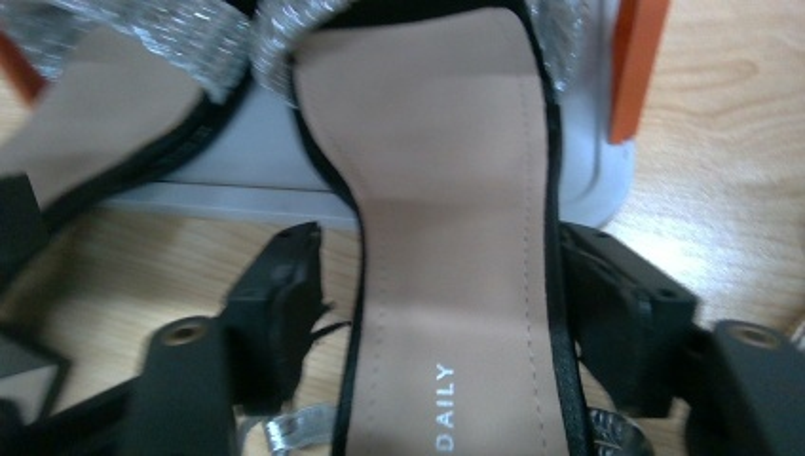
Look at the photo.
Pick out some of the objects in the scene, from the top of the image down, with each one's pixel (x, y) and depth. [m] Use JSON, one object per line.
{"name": "white plastic tray", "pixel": [259, 168], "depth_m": 0.158}
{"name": "black plastic part", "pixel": [268, 318], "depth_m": 0.082}
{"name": "black plastic part", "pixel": [631, 322], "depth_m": 0.080}
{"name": "black plastic part", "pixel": [756, 377], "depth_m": 0.064}
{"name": "black plastic part", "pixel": [181, 401], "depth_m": 0.063}

